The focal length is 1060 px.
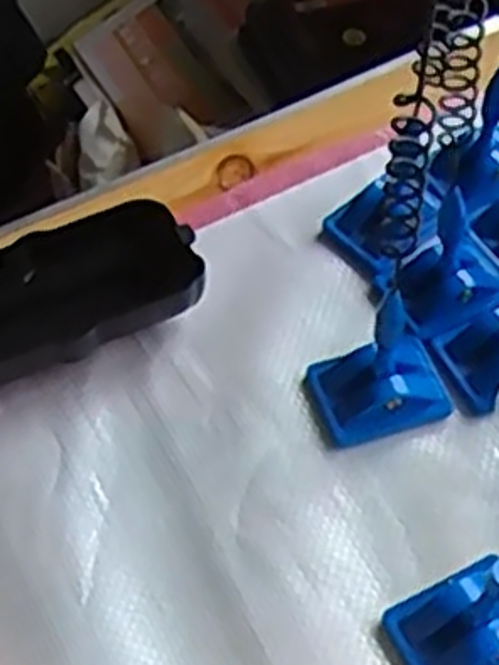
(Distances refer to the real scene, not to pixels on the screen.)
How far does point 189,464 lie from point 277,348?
59mm

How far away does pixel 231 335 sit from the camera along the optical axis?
40.9 cm

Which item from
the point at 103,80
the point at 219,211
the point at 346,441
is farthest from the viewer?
the point at 103,80

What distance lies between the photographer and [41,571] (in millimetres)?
354

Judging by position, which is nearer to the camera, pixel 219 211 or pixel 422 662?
pixel 422 662

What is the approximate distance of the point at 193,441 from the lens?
1.257ft

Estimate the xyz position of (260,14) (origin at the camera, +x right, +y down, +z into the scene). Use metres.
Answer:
(0.011, -0.317, 1.040)

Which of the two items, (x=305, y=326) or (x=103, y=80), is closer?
(x=305, y=326)

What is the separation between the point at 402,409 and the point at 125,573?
112 millimetres

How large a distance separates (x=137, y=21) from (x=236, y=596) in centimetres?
93.7

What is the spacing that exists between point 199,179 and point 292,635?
20.5 centimetres

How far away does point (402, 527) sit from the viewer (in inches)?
14.36

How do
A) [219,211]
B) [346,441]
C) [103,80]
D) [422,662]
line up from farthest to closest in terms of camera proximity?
[103,80] → [219,211] → [346,441] → [422,662]

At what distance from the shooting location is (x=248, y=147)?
1.548ft

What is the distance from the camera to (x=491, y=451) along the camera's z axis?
38.3 cm

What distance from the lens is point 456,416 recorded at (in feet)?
1.276

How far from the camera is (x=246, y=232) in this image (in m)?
0.437

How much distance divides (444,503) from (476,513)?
0.036 feet

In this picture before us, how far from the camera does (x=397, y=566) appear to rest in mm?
356

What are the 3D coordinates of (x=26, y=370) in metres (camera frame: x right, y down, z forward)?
(-0.082, 0.014, 0.385)

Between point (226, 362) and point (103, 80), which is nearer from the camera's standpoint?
point (226, 362)

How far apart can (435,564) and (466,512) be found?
2.3cm

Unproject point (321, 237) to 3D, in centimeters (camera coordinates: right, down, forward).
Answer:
(2.9, -3.9, 43.6)
